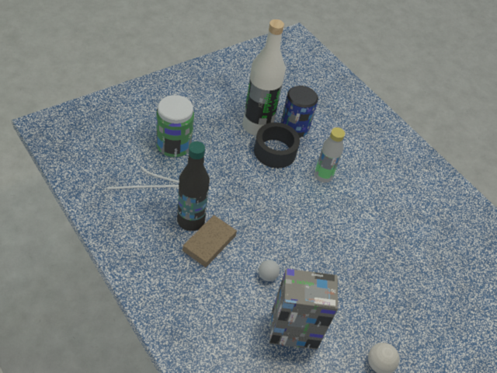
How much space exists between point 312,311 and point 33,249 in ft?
4.899

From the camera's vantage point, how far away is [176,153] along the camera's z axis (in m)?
1.372

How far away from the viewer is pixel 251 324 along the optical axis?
115.4 cm

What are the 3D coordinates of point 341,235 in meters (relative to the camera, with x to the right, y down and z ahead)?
(0.201, 0.105, 1.310)

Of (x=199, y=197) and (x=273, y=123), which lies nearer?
(x=199, y=197)

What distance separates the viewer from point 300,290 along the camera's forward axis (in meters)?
1.021

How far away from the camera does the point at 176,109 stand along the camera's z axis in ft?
4.289

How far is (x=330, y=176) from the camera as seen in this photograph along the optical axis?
4.527 feet

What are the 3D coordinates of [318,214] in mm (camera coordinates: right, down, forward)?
(156, 61, 1338)

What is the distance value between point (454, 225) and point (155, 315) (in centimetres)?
69.7

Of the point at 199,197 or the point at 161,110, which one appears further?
the point at 161,110

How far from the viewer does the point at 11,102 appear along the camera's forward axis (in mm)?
2648

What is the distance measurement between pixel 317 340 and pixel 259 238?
26.2cm

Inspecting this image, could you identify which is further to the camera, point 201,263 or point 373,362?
point 201,263

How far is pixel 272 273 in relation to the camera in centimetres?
118.7

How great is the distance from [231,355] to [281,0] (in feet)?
8.668

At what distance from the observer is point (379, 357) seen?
108.9cm

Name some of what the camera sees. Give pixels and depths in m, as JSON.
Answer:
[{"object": "bottle", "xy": [193, 189], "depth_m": 1.160}]
